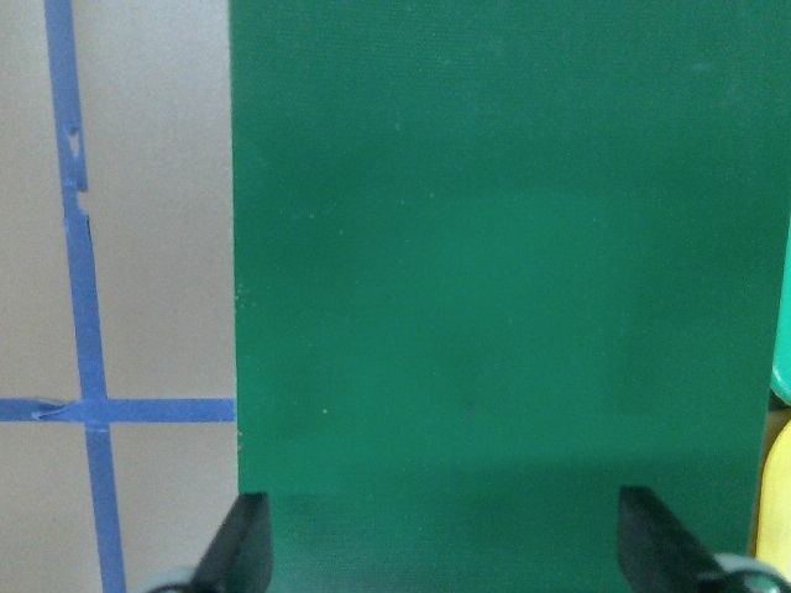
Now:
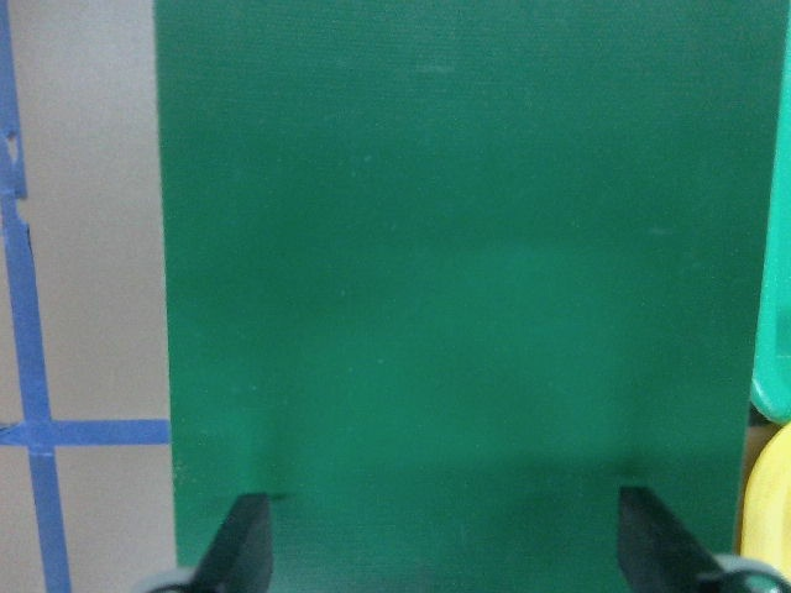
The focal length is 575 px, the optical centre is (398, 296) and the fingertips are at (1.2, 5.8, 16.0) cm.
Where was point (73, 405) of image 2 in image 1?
[127, 385]
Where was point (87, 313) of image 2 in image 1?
[142, 298]
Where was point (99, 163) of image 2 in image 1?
[156, 158]
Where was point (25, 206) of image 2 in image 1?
[85, 198]
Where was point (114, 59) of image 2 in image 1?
[170, 61]
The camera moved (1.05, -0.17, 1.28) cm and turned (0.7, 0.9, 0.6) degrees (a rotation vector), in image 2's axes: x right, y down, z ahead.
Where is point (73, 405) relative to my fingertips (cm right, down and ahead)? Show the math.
Same point in image 1: (127, 385)
Lens distortion: small
Without the rotation = (127, 385) rotated by (-0.7, -0.9, -0.6) degrees = (116, 396)
Disparity in x = 116 - 73 = 43 px
Pixels from centre = 116 - 398 = -282 px
Depth = (focal length * move right - pixels from centre * move ahead) / disparity = (575 * 1.05 - (-282) * 1.28) / 43 = (603.75 - (-360.96)) / 43 = 964.71 / 43 = 22.4 cm
Right of the camera = (x - centre x) * depth / focal length = (73 - 398) * 22.4 / 575 = -12.7 cm
Down from the camera = (y - centre y) * depth / focal length = (405 - 296) * 22.4 / 575 = 4.2 cm
From the fingertips = (right, down, depth) - fingertips = (-12.7, 4.2, 22.4) - (1.2, 5.8, 16.0) = (-13.9, -1.6, 6.4) cm
Between the fingers? no
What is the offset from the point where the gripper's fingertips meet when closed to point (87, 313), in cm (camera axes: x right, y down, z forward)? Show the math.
Same point in image 1: (142, 298)
Lens distortion: small
Without the rotation = (142, 298) rotated by (-0.7, -0.9, -0.6) degrees = (131, 308)
Disparity in x = 131 - 87 = 44 px
Pixels from centre = 131 - 398 = -267 px
Depth = (focal length * move right - pixels from centre * move ahead) / disparity = (575 * 1.05 - (-267) * 1.28) / 44 = (603.75 - (-341.76)) / 44 = 945.51 / 44 = 21.5 cm
Right of the camera = (x - centre x) * depth / focal length = (87 - 398) * 21.5 / 575 = -11.6 cm
Down from the camera = (y - centre y) * depth / focal length = (313 - 296) * 21.5 / 575 = 0.6 cm
From the fingertips = (right, down, depth) - fingertips = (-11.6, 0.6, 21.5) - (1.2, 5.8, 16.0) = (-12.8, -5.2, 5.5) cm
Between the fingers? no
